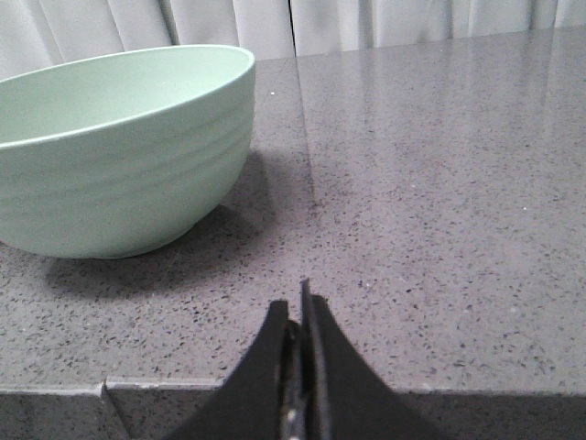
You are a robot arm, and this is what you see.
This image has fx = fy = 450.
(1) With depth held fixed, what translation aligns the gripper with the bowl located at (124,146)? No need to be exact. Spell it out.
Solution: Left by eight centimetres and up by three centimetres.
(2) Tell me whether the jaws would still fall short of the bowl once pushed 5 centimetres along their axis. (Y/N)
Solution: Y.
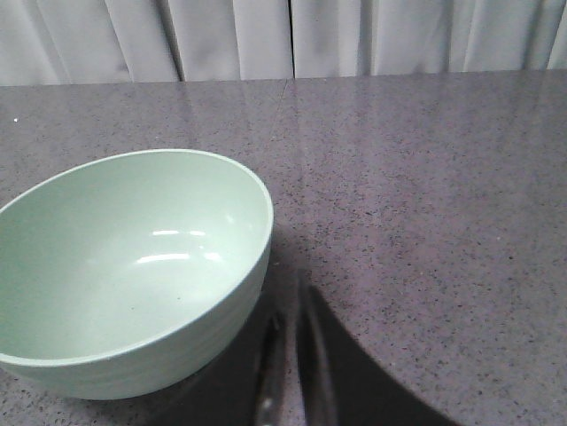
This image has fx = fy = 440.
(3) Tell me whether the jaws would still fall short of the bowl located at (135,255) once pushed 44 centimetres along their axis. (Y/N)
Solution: N.
